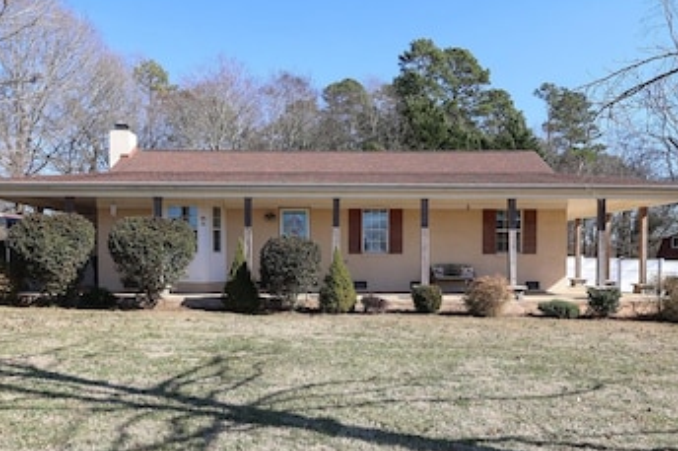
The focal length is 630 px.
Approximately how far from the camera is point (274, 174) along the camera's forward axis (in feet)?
54.9

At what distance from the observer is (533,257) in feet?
55.2

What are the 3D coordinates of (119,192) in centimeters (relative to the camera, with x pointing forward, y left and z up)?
(1405, 493, 73)

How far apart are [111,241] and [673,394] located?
1067cm

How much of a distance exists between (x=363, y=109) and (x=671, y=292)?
23290mm

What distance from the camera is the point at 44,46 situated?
29194 millimetres

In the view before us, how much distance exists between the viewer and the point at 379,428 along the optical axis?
16.7 ft

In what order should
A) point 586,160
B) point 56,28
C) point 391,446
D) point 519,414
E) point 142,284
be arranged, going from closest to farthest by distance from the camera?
point 391,446, point 519,414, point 142,284, point 56,28, point 586,160

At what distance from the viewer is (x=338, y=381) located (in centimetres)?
683

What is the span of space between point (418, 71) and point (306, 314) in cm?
2228

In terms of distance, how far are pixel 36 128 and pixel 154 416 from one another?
28639 mm

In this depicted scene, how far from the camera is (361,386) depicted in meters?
6.57

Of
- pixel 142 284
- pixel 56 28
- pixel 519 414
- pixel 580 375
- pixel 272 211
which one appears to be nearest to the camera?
pixel 519 414

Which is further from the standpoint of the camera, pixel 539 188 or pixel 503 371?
pixel 539 188

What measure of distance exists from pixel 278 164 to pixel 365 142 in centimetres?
1512

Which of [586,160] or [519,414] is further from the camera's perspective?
[586,160]

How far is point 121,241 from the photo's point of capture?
12915 mm

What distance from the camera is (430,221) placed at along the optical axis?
1679cm

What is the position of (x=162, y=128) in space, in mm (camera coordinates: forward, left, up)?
(35040, 9793, 5293)

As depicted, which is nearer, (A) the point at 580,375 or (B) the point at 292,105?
(A) the point at 580,375

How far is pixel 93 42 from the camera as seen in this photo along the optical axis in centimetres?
3139

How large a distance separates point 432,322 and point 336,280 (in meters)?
2.30

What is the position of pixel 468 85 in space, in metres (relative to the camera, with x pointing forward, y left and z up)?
(32.67, -6.57, 7.08)
